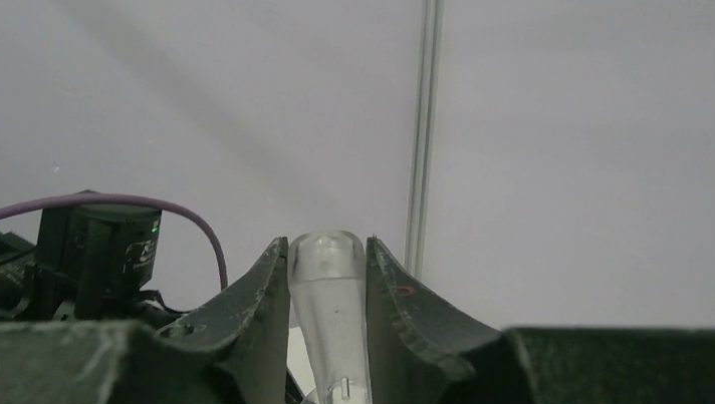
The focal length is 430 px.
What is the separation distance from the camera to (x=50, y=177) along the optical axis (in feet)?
2.044

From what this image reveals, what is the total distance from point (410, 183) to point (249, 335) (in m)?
0.869

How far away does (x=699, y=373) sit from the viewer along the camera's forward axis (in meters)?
0.033

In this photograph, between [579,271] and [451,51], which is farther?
[451,51]

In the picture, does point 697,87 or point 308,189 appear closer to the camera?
point 697,87

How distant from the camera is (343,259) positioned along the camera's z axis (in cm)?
13.8

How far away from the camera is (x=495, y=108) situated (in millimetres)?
770

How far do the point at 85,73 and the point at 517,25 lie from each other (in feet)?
2.237

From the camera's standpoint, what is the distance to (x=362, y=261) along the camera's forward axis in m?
0.143

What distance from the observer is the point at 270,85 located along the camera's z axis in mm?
745

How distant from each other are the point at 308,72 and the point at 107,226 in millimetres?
575

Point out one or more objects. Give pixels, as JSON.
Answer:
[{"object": "clear plastic scoop", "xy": [329, 288]}]

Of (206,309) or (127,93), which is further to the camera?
(127,93)

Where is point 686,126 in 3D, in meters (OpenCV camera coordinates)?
(0.391, -0.090, 0.533)

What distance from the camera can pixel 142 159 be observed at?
0.675 metres

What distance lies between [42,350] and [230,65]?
0.740m

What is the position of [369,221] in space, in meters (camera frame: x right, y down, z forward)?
(0.023, 0.039, 0.902)

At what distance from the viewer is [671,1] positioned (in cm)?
54.3
